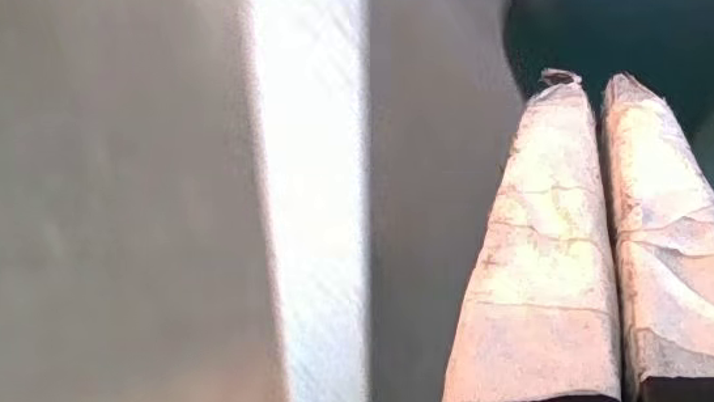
camera depth of pixel <141, 80> (metres) ... 1.54
distance pixel <115, 212> to pixel <186, 369> (metres) ... 0.31
pixel <115, 212> distance from viewpoint (metres) ... 1.30
pixel <186, 369> vs pixel <141, 176> closest ... pixel <186, 369>
camera-to-pixel <301, 147> distance (metres) ... 0.33
point-to-point distance pixel <18, 273>–pixel <141, 80> (metres) ... 0.45
straight-line distance pixel <391, 312> to pixel <301, 147> (metres) ... 0.82
pixel <18, 273> depth value (metres) ... 1.21
